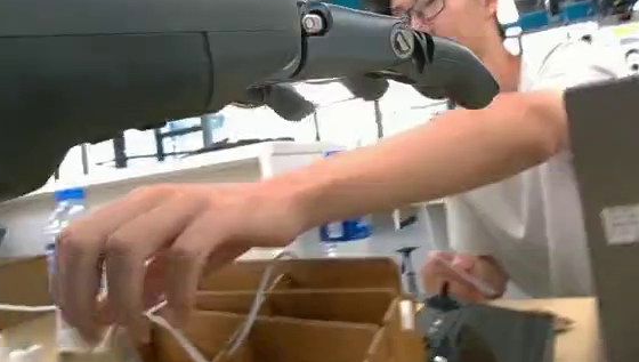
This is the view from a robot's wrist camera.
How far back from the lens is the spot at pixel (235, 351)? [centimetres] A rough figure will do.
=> About 33 centimetres
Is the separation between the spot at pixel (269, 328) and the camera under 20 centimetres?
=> No
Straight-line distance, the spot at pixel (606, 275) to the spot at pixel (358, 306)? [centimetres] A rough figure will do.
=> About 19 centimetres
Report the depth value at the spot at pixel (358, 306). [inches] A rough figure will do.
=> About 13 inches
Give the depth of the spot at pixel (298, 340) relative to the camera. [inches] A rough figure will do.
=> About 13 inches
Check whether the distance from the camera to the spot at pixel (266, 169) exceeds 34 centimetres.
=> Yes
